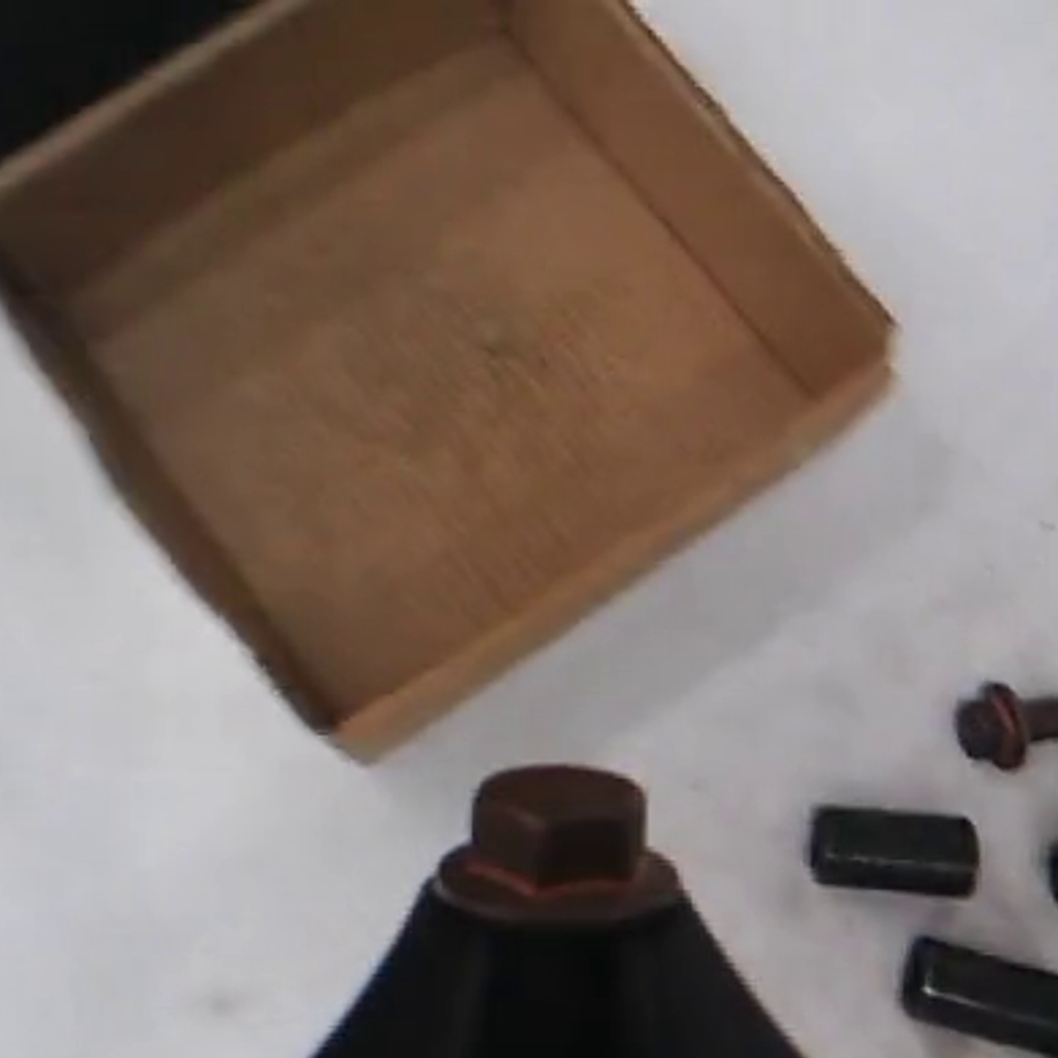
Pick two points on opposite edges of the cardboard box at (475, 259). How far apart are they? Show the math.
Real size: about 16.9 cm
Endpoints: (133, 501), (703, 99)
Size in pixels = sqrt((703 - 133)^2 + (501 - 99)^2) = 697 px
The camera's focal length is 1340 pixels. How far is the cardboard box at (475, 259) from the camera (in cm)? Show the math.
Distance from the camera = focal length * real size / size in pixels = 1340 * 16.9 / 697 = 32.5 cm
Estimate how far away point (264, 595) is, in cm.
32.4
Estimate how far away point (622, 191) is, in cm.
35.2
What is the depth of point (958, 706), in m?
0.323
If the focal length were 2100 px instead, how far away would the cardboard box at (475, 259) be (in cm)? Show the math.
Distance from the camera = focal length * real size / size in pixels = 2100 * 16.9 / 697 = 50.9 cm
